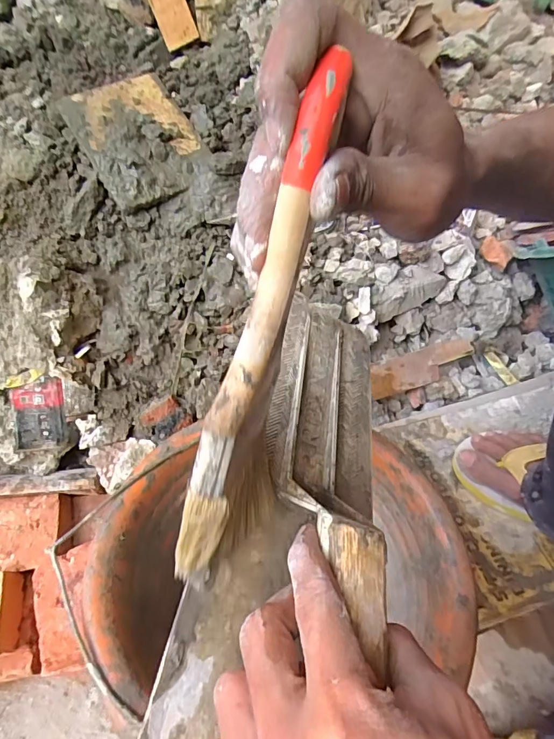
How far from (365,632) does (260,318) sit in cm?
12.1

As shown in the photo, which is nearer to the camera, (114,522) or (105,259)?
(114,522)

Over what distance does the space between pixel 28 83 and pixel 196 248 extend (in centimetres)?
33.8

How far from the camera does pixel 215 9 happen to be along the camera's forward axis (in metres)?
0.59

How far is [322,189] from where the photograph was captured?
13.7 centimetres

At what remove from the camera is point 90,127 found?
0.56 m

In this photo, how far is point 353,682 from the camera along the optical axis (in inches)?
4.83

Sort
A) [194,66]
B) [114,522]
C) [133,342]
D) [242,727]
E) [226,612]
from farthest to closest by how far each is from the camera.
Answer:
[194,66] > [133,342] > [114,522] > [226,612] > [242,727]

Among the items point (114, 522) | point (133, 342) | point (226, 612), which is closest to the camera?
point (226, 612)

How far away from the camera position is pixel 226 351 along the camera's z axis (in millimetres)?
540

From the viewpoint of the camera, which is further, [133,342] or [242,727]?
[133,342]

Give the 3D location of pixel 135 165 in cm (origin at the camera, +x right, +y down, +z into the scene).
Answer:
(-17.8, -25.7, 54.1)

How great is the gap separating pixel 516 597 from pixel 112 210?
2.084ft

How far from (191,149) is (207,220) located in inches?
4.32

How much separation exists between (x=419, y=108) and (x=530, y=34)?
2.608ft

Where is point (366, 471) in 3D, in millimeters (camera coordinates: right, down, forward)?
(57, 65, 273)

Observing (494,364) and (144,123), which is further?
(494,364)

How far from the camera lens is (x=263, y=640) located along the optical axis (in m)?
0.15

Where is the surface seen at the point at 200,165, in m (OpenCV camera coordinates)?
(-0.100, -0.266, 0.562)

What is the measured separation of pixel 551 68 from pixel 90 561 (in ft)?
3.06

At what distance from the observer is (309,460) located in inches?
10.15

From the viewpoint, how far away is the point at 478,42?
0.64 m

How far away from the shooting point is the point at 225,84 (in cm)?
59.4
